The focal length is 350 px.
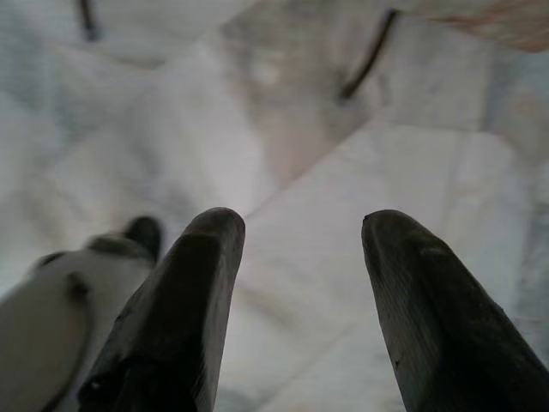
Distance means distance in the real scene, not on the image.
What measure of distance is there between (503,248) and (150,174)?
86.0 cm

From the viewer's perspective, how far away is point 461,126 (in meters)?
0.81

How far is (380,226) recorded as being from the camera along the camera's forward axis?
0.09 metres

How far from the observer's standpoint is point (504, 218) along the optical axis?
0.86 metres

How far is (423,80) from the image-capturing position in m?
0.79

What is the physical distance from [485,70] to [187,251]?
98.9cm

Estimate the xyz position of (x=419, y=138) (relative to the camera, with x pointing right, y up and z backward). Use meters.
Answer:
(0.339, 0.150, -0.790)

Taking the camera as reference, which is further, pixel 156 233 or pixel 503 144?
pixel 503 144

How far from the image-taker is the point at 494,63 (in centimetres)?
83.3

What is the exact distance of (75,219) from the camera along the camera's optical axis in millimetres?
581

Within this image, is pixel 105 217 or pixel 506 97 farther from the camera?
pixel 506 97

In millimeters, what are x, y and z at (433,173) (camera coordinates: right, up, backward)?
(378, 69, -801)

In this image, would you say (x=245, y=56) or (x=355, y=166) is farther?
(x=355, y=166)

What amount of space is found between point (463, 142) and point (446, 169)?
3.23 inches

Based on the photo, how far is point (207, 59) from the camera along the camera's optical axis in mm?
615

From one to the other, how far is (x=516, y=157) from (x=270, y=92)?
66.2 centimetres

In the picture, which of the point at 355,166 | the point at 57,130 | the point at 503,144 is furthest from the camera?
the point at 503,144

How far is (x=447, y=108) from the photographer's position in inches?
31.69

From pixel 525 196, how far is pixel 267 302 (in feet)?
2.36

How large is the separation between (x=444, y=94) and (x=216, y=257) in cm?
88.4

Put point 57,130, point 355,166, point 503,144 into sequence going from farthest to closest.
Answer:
point 503,144 > point 355,166 > point 57,130

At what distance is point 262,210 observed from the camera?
2.186ft

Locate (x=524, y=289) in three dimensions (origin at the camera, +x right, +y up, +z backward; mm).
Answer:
(659, -228, -887)
